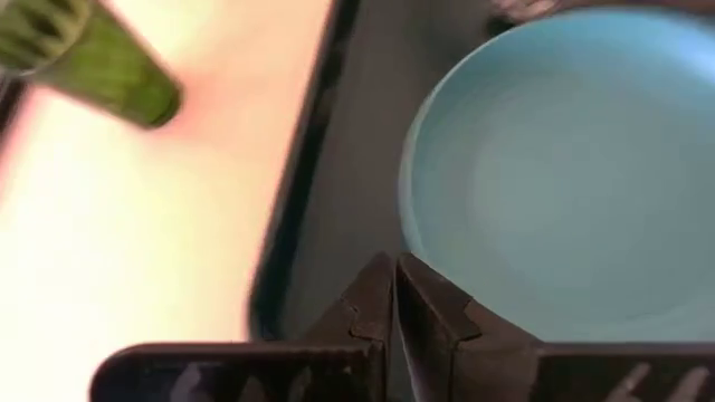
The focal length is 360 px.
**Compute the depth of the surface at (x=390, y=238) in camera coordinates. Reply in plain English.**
From where the picture was taken, the surface at (x=390, y=238) is about 30.3cm away.

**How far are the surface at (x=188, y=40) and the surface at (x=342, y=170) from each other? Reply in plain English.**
Taking depth into account, the surface at (x=188, y=40) and the surface at (x=342, y=170) are 26.2cm apart.

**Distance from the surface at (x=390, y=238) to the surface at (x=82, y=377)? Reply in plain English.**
Taking depth into account, the surface at (x=82, y=377) and the surface at (x=390, y=238) are 30.8cm apart.

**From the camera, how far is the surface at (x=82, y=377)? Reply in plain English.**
Along the camera's viewing axis, the surface at (x=82, y=377) is 32.5cm out.

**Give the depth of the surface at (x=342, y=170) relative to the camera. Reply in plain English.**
Along the camera's viewing axis, the surface at (x=342, y=170) is 32.8cm out.

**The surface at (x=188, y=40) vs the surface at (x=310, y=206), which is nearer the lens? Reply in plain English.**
Between the surface at (x=188, y=40) and the surface at (x=310, y=206), the one more in the foreground is the surface at (x=310, y=206).

